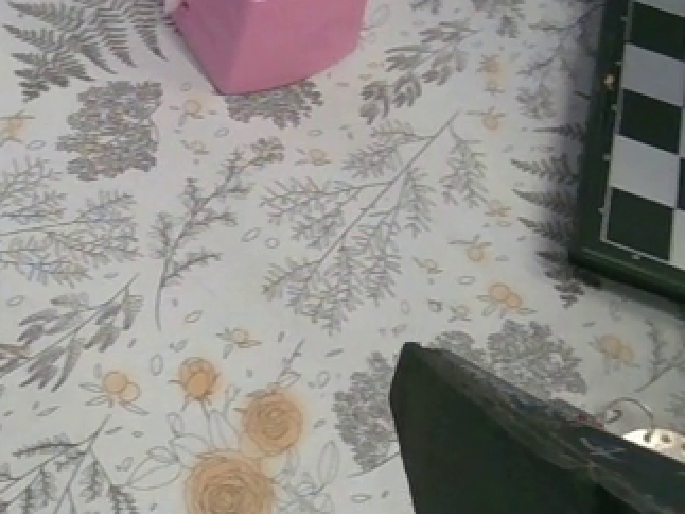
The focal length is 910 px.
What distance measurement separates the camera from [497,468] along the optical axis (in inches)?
4.44

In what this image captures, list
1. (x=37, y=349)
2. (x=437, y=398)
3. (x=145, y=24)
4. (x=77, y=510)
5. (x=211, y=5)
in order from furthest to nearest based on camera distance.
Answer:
(x=145, y=24)
(x=211, y=5)
(x=37, y=349)
(x=77, y=510)
(x=437, y=398)

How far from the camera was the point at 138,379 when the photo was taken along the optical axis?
1.348 feet

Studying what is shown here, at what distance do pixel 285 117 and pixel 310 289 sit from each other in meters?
0.105

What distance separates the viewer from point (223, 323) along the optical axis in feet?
1.432

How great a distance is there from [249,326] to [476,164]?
16.7 cm

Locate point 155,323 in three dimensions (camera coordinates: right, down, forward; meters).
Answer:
(-0.089, 0.032, 0.426)

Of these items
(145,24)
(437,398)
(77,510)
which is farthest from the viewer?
(145,24)

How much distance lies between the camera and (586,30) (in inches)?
23.65

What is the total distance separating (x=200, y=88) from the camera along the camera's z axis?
499 mm

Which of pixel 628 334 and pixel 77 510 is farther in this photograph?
pixel 628 334

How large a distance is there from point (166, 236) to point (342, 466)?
0.139 meters

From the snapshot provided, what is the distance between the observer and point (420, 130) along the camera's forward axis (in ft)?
1.728

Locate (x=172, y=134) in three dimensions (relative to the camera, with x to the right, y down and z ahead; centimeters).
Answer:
(-9.1, -6.5, 48.0)

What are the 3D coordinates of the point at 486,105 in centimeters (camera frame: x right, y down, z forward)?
(7.9, -8.7, 54.9)

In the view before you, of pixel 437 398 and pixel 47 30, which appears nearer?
pixel 437 398

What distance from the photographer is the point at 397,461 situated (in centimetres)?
43.0

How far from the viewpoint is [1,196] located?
433 millimetres

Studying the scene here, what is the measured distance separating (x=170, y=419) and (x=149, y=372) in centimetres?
2.4

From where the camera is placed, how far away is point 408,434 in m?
0.148

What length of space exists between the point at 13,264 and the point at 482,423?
34.8cm

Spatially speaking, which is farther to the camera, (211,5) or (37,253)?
(211,5)

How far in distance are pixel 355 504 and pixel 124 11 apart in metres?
0.298
